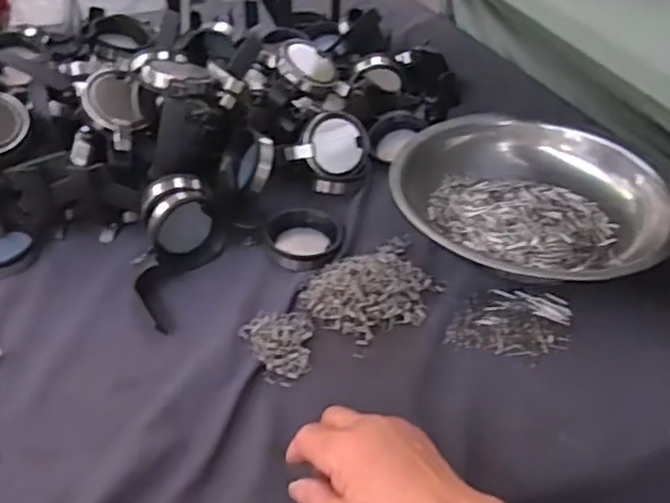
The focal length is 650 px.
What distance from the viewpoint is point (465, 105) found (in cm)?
93.3

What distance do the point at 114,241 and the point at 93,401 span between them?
0.186 metres

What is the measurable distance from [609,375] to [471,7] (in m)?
0.679

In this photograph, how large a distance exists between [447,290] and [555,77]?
47.2 centimetres

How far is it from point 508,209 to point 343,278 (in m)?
0.207

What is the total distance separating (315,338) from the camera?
53.4cm

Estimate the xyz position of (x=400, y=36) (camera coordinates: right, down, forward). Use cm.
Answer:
(9.9, -32.6, 99.6)

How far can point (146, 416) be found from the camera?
47.9cm

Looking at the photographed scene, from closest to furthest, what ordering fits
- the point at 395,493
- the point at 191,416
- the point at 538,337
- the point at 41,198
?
the point at 395,493 → the point at 191,416 → the point at 538,337 → the point at 41,198

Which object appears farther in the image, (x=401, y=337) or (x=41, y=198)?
(x=41, y=198)

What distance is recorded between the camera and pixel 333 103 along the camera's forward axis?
747 millimetres

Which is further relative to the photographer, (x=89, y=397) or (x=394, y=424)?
(x=89, y=397)

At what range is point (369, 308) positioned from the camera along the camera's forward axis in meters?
0.538

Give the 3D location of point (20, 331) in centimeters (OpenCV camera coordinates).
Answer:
(-26.0, 6.6, 53.7)

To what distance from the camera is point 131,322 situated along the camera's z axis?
0.544 m

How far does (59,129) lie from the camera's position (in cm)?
68.1

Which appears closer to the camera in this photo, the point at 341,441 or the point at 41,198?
the point at 341,441

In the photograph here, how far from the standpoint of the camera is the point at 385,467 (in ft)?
1.167

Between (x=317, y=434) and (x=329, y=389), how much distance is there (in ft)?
0.370

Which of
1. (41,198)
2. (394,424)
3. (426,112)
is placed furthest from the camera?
(426,112)

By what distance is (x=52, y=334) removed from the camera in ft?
1.754

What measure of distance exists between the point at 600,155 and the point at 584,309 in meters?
0.165

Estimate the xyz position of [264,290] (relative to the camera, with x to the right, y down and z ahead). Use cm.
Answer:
(-6.2, 3.4, 57.5)
